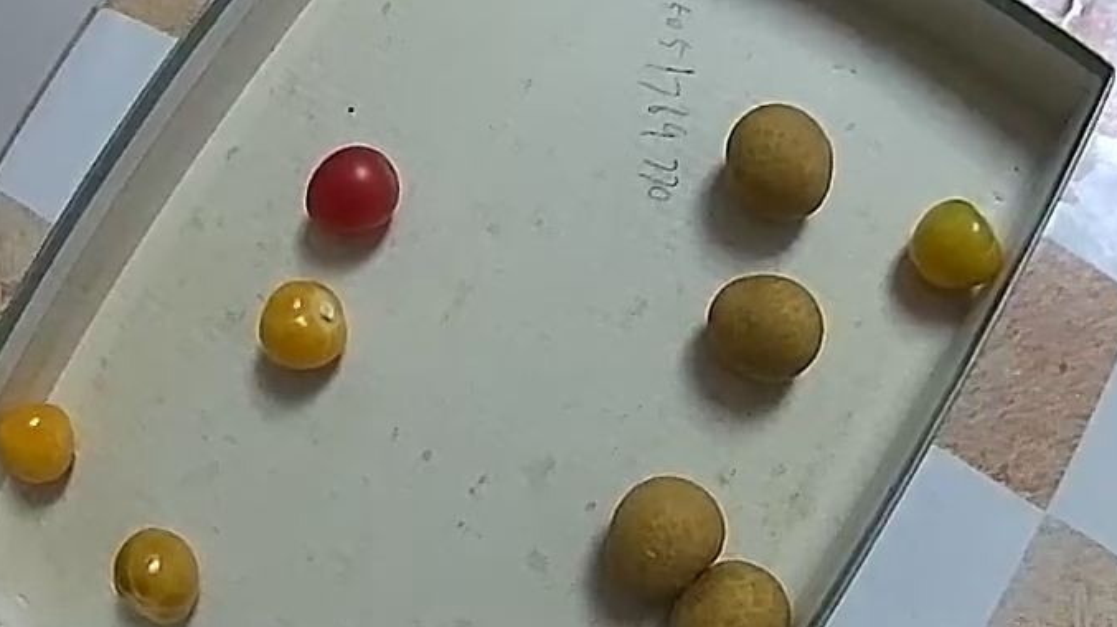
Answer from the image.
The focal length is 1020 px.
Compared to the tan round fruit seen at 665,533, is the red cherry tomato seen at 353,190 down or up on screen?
Up

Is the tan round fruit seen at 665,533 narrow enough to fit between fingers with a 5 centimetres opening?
Yes

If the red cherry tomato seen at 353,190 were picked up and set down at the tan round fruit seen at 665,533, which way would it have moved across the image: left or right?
Right

